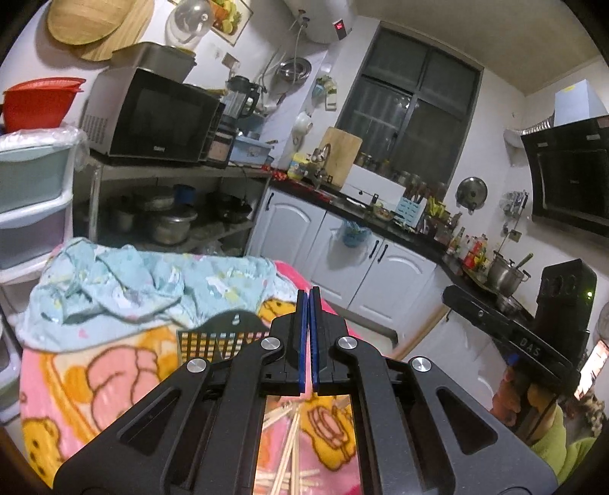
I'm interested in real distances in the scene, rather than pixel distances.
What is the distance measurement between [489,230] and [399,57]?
1865 millimetres

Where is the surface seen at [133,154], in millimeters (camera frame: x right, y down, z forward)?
(-499, -257, 519)

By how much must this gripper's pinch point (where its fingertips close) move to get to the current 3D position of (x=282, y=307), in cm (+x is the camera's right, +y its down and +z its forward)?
(-5.8, 14.2, 49.1)

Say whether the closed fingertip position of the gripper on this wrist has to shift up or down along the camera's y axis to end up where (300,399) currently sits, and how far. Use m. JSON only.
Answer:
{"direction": "down", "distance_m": 0.258}

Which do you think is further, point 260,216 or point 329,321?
point 260,216

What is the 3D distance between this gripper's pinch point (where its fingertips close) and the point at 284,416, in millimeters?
329

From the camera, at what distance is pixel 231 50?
98.5 cm

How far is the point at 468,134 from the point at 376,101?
0.925m

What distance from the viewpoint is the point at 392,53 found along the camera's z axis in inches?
65.20

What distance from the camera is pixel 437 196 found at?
1.765 metres

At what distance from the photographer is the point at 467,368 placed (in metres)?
0.644

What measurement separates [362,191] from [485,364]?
162.6 centimetres

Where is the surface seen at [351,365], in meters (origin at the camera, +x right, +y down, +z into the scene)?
(0.016, 0.041, 0.070)

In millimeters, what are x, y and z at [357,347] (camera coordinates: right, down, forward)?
(18, 36, 74)

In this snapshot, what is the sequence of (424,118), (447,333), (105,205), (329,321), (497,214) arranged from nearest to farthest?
(329,321)
(105,205)
(447,333)
(497,214)
(424,118)

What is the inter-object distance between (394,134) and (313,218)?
1.200m

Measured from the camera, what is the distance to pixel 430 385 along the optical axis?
54mm

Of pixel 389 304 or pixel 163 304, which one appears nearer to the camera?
pixel 163 304

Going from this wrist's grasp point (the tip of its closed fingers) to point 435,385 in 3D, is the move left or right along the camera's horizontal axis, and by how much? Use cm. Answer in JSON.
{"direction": "right", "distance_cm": 4.0}

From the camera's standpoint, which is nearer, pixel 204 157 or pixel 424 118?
pixel 204 157

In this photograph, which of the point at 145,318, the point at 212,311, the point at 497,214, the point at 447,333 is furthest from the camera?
the point at 497,214

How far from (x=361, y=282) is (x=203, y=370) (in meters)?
1.554

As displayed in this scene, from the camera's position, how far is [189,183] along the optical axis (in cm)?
130.5

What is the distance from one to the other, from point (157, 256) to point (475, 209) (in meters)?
2.228

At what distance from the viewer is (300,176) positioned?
6.416 ft

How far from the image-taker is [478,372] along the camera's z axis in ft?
1.868

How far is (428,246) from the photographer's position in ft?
4.945
